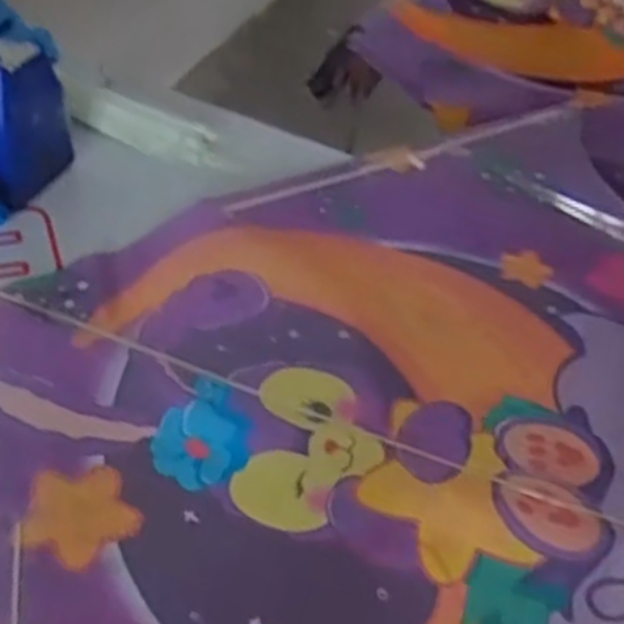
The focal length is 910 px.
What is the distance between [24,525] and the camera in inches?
17.38

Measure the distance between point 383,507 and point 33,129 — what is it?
0.344 meters

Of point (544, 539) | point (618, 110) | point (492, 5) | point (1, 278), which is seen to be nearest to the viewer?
point (544, 539)

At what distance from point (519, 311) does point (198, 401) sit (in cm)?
23.0

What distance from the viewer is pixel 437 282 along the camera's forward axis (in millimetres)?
615

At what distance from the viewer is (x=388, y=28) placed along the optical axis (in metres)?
0.958

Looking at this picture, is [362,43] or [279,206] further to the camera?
[362,43]

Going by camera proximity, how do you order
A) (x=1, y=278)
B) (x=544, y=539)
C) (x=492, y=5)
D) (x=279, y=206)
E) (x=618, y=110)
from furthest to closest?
1. (x=492, y=5)
2. (x=618, y=110)
3. (x=279, y=206)
4. (x=1, y=278)
5. (x=544, y=539)

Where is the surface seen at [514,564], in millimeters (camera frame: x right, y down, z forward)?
(104, 130, 461)

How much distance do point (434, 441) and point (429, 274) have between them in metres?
0.146

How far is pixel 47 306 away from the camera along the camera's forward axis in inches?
21.80

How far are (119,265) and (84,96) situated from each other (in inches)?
6.96

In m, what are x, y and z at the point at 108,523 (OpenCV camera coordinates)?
(-0.104, 0.108, 0.450)

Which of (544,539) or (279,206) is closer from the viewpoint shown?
(544,539)

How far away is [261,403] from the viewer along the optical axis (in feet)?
1.702

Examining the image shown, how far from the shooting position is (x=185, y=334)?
545 millimetres

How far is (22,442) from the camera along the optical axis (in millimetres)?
482

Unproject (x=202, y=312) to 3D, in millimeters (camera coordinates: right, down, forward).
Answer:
(-67, 1, 559)

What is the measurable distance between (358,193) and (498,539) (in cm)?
29.9

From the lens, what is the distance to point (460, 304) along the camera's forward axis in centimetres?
60.5

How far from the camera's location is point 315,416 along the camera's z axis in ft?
1.691

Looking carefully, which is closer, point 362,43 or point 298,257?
point 298,257
